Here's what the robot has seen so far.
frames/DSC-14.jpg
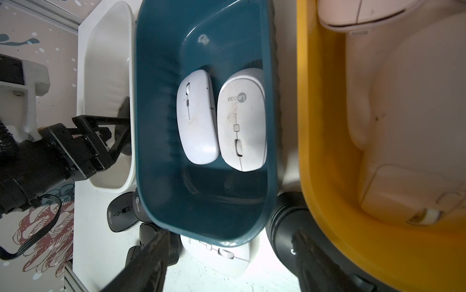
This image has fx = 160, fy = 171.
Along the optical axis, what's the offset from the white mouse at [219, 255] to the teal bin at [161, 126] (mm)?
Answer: ~36 mm
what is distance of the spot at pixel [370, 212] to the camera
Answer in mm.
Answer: ~111 mm
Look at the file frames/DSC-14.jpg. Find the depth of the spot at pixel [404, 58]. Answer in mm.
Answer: ~83 mm
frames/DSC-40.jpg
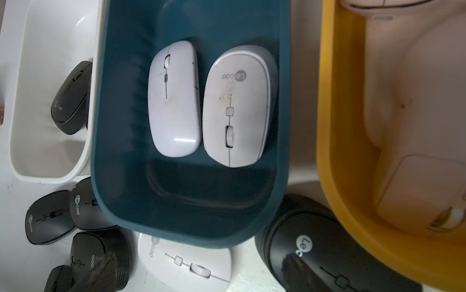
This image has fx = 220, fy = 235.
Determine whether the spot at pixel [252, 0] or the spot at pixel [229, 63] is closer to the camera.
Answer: the spot at pixel [229, 63]
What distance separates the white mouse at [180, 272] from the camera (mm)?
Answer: ~181 mm
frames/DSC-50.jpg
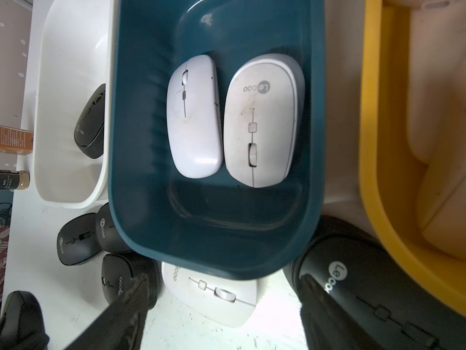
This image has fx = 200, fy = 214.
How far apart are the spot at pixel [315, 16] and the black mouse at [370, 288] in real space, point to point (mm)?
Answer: ~135 mm
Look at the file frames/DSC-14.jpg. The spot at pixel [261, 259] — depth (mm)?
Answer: ~177 mm
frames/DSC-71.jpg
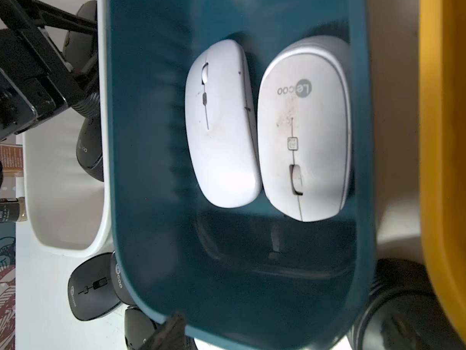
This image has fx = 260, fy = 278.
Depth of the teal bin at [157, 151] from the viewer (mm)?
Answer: ~204 mm
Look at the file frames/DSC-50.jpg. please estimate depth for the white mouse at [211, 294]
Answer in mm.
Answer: ~159 mm
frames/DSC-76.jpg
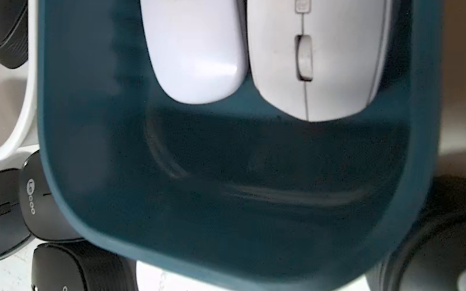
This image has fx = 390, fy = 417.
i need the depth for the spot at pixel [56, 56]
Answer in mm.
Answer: ~180 mm
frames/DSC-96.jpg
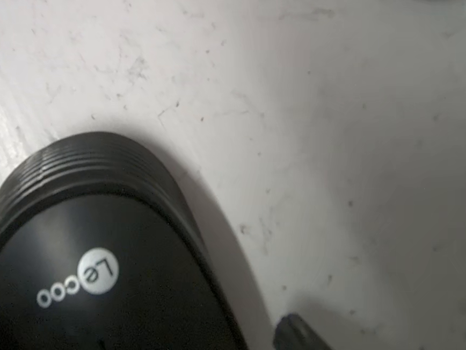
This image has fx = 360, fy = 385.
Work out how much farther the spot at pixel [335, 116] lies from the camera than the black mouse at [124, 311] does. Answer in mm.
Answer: ~38 mm
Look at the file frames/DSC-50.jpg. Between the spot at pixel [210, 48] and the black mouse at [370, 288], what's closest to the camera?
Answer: the black mouse at [370, 288]
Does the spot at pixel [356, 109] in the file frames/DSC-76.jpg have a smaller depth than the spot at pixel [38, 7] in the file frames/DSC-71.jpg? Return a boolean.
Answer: true
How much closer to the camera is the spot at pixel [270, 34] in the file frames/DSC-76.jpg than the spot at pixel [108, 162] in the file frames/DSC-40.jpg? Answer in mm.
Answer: 28 mm
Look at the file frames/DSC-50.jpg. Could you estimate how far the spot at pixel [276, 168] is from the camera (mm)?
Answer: ~146 mm
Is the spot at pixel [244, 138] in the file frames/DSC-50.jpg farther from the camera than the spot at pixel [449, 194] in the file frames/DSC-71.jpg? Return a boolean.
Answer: true
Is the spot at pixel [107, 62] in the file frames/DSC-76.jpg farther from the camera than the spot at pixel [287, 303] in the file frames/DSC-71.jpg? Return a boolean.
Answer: true
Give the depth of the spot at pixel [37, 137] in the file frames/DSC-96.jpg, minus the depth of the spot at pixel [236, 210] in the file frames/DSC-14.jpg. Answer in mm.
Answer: -64 mm
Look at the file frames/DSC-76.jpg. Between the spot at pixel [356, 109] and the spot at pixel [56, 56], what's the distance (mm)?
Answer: ~136 mm
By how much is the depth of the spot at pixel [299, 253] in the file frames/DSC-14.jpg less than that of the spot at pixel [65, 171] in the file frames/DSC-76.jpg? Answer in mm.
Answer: 94 mm
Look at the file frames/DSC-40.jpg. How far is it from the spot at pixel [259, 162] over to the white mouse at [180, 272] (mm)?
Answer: ~109 mm
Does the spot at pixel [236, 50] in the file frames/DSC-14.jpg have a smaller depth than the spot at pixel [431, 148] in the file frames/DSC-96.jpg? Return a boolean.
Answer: false
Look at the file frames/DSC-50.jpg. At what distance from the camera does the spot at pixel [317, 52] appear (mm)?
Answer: ~93 mm
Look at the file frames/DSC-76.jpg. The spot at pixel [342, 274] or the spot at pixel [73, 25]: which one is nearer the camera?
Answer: the spot at pixel [342, 274]
